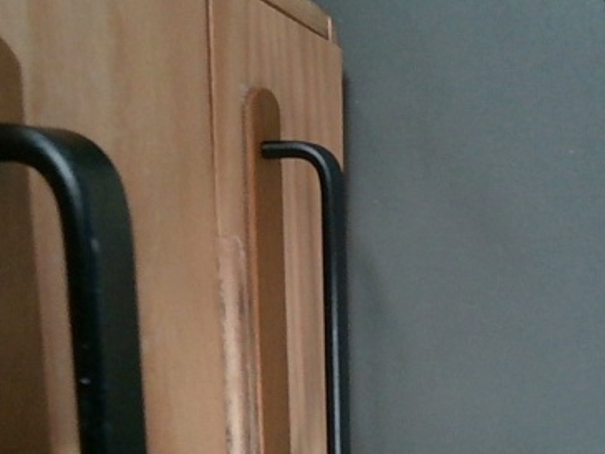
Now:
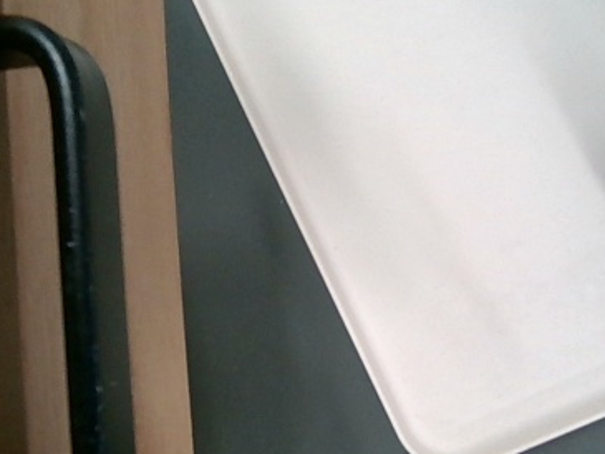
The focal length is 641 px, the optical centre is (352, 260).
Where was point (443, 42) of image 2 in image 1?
out of view
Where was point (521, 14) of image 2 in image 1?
out of view
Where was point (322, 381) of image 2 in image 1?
out of view
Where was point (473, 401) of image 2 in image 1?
out of view
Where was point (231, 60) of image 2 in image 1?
out of view
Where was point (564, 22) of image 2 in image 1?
out of view
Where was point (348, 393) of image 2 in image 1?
out of view
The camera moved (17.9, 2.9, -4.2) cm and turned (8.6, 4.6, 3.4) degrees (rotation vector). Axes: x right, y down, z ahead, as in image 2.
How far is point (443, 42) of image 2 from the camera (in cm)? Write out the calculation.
Match in image 1: out of view, so can't triangulate
Depth ≈ 37.3 cm
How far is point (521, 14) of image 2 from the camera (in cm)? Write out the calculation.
Match in image 1: out of view, so can't triangulate
Depth ≈ 36.4 cm
